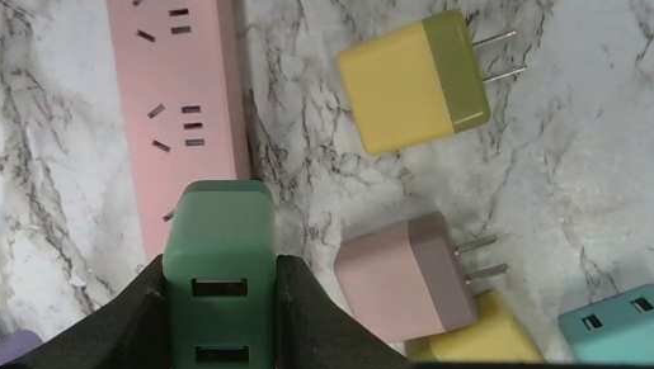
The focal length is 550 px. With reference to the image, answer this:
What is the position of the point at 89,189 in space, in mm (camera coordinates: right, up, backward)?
(-113, -2, -248)

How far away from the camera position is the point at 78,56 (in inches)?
9.21

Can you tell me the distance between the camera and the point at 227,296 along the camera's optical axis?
0.400 ft

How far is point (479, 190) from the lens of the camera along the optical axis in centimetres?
22.8

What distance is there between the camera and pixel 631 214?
224mm

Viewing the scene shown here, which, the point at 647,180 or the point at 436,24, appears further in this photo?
the point at 647,180

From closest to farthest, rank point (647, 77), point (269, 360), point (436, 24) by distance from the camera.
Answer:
point (269, 360) → point (436, 24) → point (647, 77)

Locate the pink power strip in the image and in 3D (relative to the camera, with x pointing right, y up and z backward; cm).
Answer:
(183, 53), at (-5.4, 4.9, -20.1)

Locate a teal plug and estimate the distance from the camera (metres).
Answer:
[644,326], 0.208 metres

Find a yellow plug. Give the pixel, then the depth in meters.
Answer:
[488,335], 0.215 meters

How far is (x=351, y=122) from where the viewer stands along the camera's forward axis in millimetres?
228

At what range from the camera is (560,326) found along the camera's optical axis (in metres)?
0.232

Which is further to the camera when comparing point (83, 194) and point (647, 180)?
point (83, 194)

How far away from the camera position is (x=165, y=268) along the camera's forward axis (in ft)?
0.391

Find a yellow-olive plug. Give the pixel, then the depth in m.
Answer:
(415, 79), 0.194 m

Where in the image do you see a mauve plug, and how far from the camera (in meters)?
(403, 292), 0.214 meters

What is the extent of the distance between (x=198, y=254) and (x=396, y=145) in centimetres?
10.4

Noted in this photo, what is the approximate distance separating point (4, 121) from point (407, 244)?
0.194 metres

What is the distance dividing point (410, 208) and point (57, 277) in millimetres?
176

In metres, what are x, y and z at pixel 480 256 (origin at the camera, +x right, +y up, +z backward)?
(0.062, -0.030, -0.235)

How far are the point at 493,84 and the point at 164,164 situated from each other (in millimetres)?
130

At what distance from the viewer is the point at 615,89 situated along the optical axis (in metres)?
0.215
